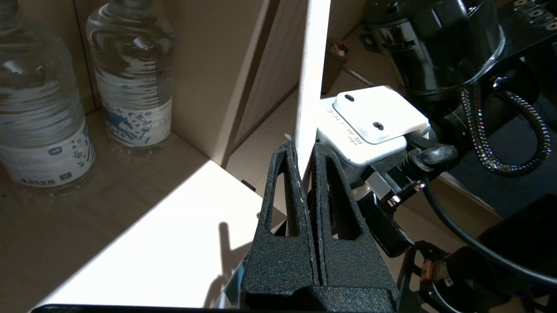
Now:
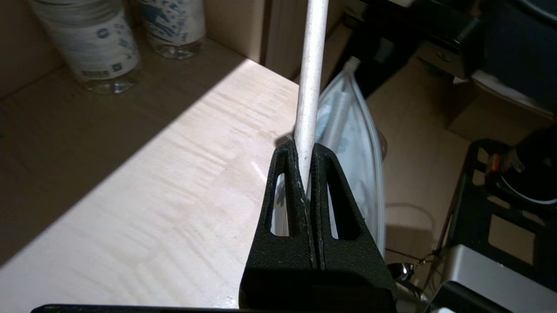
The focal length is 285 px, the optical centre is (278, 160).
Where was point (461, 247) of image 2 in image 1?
out of view
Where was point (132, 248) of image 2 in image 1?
out of view
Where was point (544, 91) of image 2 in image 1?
[468, 176]
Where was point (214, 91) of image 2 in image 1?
[171, 197]
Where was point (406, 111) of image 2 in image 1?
hidden
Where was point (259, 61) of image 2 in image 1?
[221, 165]
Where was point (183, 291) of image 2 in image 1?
out of view
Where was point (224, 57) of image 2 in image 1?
[186, 156]
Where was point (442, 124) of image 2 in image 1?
hidden
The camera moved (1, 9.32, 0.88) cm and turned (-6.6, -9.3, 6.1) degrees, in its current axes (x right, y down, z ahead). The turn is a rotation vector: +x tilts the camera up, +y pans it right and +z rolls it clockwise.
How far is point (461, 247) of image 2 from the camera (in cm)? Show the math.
Same point in image 1: out of view, so can't triangulate
Depth ≈ 35.6 cm
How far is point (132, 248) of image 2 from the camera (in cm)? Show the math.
Same point in image 1: out of view, so can't triangulate
Depth ≈ 22.2 cm
